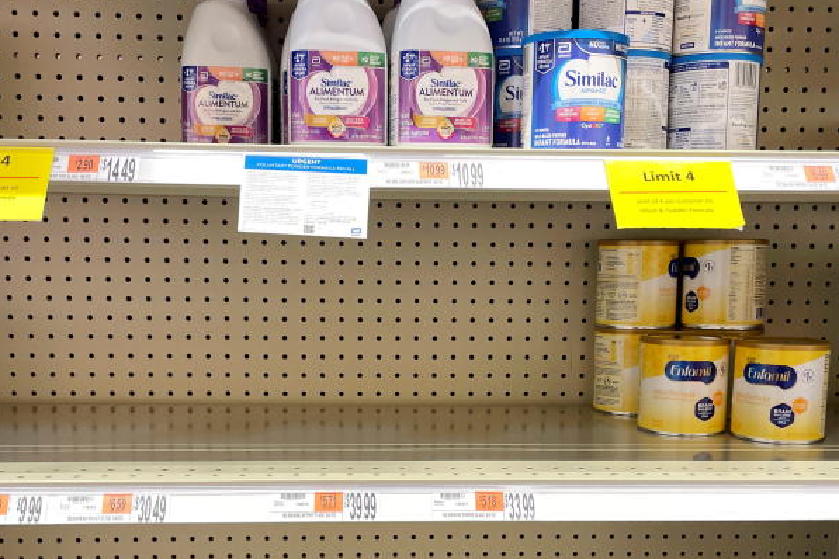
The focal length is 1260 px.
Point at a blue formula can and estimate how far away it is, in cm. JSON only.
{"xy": [574, 90], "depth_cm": 134.7}
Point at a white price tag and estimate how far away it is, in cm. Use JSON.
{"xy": [304, 195], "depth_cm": 130.4}
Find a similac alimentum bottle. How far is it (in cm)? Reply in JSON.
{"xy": [441, 54], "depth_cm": 135.7}
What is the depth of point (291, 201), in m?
1.301
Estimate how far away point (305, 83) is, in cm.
136.0
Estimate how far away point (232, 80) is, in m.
1.404
